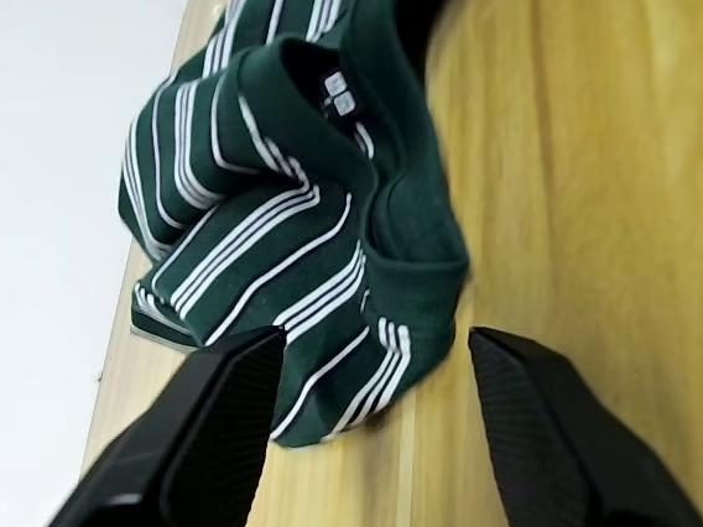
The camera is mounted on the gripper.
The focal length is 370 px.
depth difference (the point at (441, 177) farther than the point at (680, 449)) ... 68 mm.
distance camera to the point at (360, 9) ... 145 mm.
the point at (206, 364) depth from viewpoint ... 71 mm.
the point at (297, 484) z-depth ... 148 mm.
the point at (566, 366) range from camera ... 69 mm.
